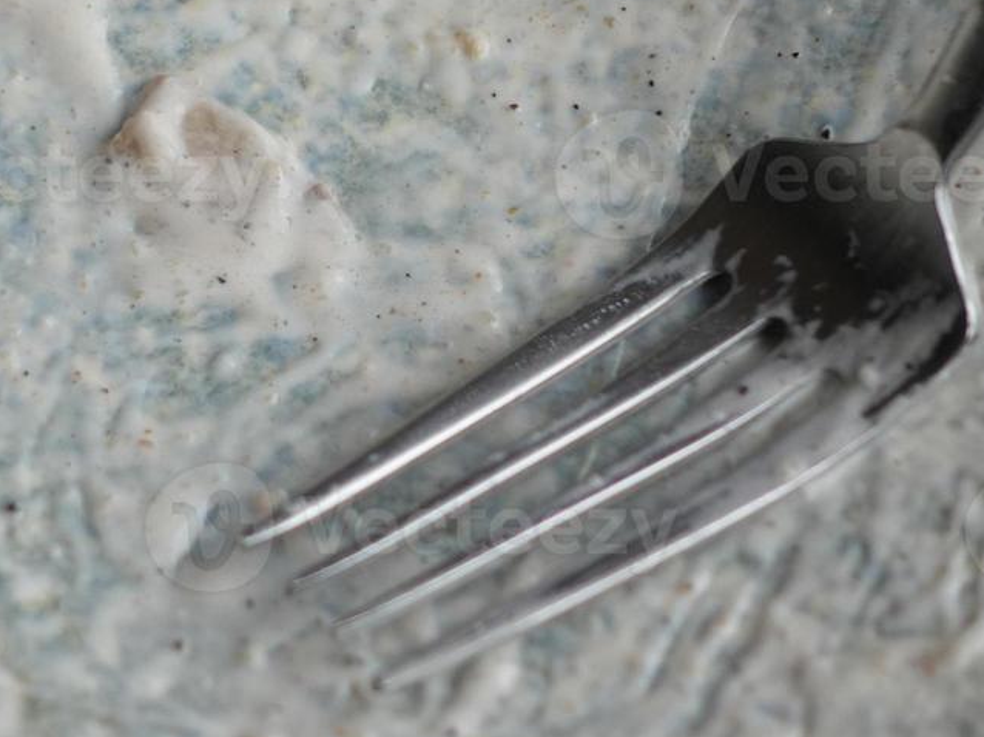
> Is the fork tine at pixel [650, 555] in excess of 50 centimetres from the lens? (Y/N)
N
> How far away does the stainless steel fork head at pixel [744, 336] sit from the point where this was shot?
roughly 27.4 centimetres
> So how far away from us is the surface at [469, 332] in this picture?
roughly 28.3 centimetres
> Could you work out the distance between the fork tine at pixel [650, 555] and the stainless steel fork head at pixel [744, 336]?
roughly 2.3 centimetres
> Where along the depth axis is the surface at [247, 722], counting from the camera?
roughly 26.3 centimetres
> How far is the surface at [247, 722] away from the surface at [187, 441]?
roughly 2.7 centimetres
